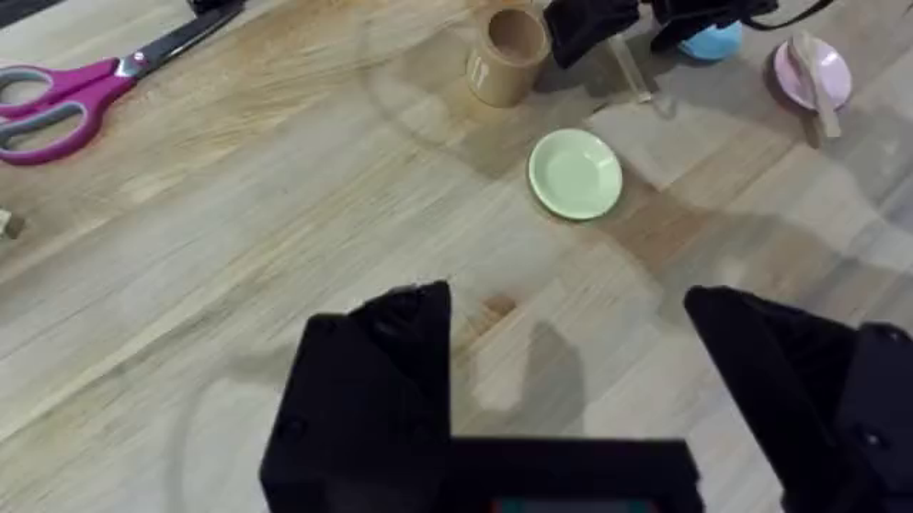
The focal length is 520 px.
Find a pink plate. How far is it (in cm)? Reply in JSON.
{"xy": [835, 70], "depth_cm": 49.7}
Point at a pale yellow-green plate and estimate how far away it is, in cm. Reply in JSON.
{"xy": [575, 168], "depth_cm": 43.4}
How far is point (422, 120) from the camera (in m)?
0.428
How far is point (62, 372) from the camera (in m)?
0.340
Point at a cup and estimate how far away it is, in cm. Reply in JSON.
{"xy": [508, 54], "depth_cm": 41.1}
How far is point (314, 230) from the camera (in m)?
0.391
